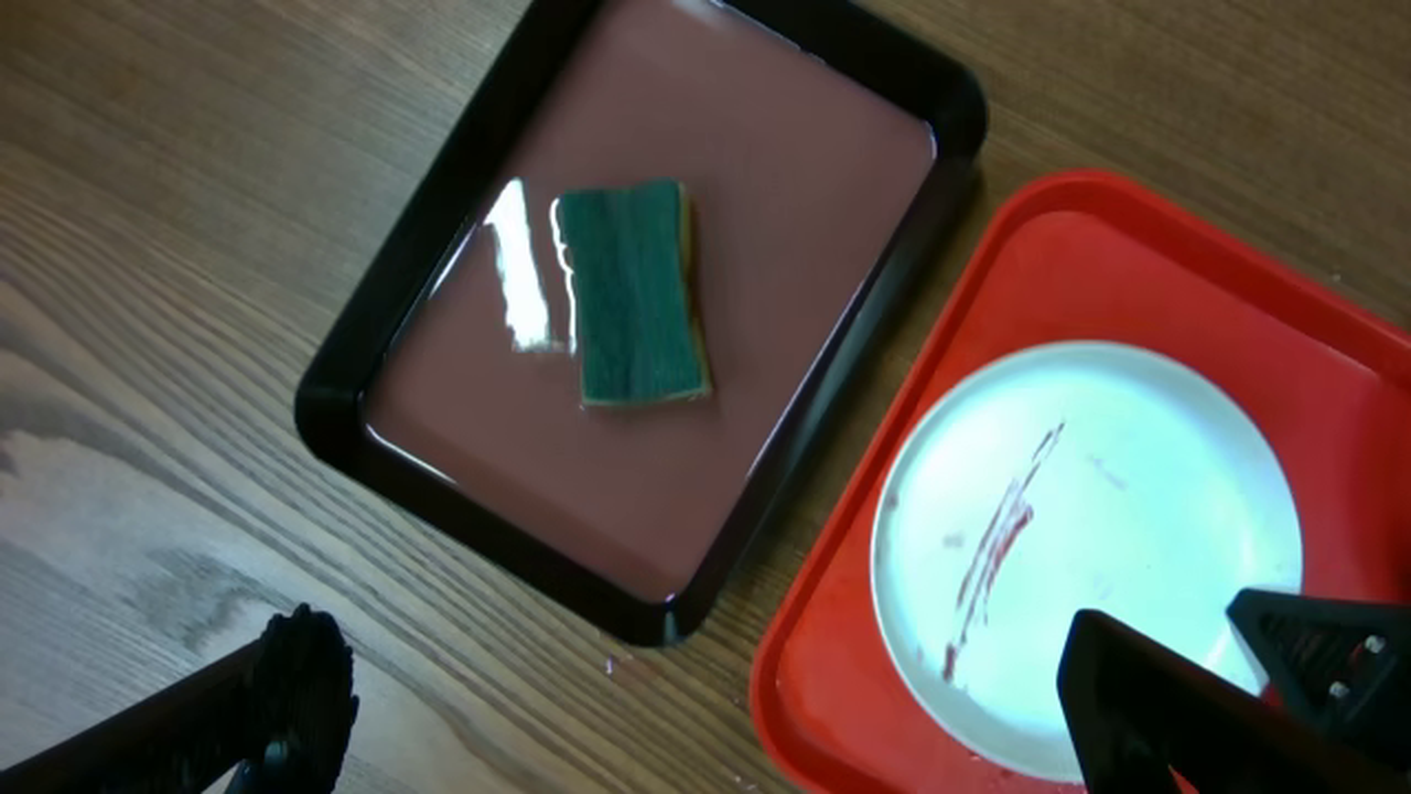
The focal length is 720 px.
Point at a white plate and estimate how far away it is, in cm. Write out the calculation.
Location: (1085, 492)
Edge pixels: (887, 645), (1273, 454)
Span in the image = sqrt((1273 - 887)**2 + (645 - 454)**2) = 431 px
True span ~ 18.3 cm
Depth = focal length * true span / span in the image = 720 * 18.3 / 431 = 30.6 cm
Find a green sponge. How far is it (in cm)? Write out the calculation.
Location: (625, 228)
Edge pixels: (619, 189), (645, 402)
Span in the image = sqrt((645 - 619)**2 + (402 - 189)**2) = 215 px
True span ~ 8.8 cm
Depth = focal length * true span / span in the image = 720 * 8.8 / 215 = 29.5 cm
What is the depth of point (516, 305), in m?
0.321
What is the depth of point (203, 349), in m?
0.321
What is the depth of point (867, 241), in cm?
32.3
